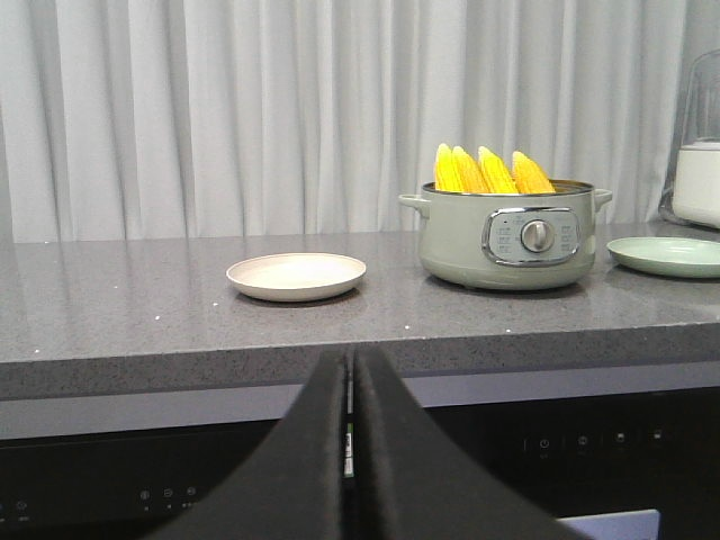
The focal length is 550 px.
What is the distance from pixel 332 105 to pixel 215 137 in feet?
0.807

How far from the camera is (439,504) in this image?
2.58 inches

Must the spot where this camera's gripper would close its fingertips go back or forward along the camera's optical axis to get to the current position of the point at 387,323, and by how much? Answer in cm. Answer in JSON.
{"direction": "forward", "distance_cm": 53.8}

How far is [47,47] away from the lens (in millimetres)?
1099

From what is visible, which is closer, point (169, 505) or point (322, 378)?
point (322, 378)

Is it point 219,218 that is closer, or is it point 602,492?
point 602,492

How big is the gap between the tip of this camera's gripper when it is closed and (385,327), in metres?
0.525

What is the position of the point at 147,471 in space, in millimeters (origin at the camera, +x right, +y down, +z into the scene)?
(-211, 240, 602)

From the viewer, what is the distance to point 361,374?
98 mm

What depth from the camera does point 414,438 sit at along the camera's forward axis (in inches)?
3.27

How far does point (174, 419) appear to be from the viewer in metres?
0.605

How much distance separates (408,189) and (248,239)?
0.370 meters

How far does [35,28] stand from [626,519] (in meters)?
1.266

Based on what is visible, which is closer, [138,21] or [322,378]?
[322,378]

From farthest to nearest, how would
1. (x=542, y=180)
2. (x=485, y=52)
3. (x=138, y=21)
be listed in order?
(x=485, y=52) → (x=138, y=21) → (x=542, y=180)

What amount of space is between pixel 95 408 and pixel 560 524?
606 mm

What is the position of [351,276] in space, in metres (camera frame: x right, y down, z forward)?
(0.007, 0.042, 0.790)

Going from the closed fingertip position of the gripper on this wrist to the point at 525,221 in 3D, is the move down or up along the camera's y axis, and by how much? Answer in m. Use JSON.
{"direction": "up", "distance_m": 0.063}

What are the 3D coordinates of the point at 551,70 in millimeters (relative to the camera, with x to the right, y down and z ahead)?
(430, -370, 1185)

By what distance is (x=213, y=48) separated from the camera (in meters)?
1.106

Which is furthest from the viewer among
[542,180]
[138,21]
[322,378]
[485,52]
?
[485,52]

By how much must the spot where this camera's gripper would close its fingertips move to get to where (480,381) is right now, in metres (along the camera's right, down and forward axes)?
(0.150, 0.122, 0.511)

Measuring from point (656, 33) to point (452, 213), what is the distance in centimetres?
79.9

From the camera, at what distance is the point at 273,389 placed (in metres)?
0.606

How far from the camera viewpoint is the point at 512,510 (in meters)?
0.064

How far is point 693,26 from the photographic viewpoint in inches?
48.56

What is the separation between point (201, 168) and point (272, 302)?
521 mm
